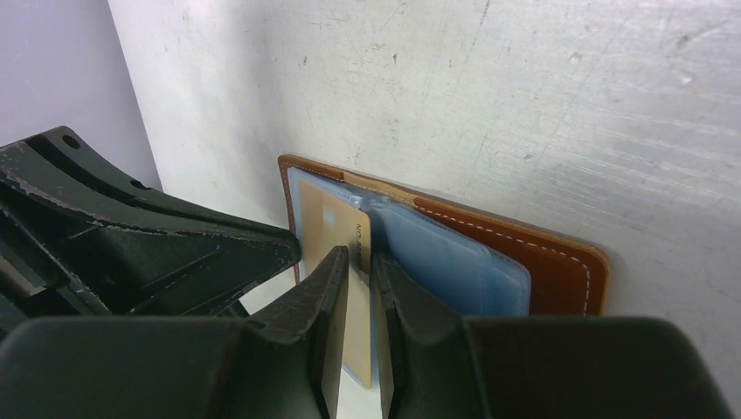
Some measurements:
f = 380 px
1. If this camera image were flipped horizontally twice, which side of the tan-gold credit card @ (335, 224) would the wallet @ (549, 268) be on: right or left?
Right.
2. For a time-of-flight sensor at the lens, would the tan-gold credit card @ (335, 224) or the wallet @ (549, 268) return its echo later? Answer the tan-gold credit card @ (335, 224) or the wallet @ (549, 268).
The tan-gold credit card.
3. Shove the tan-gold credit card @ (335, 224) toward the wallet @ (549, 268): does it go left or right in this picture?
Right.
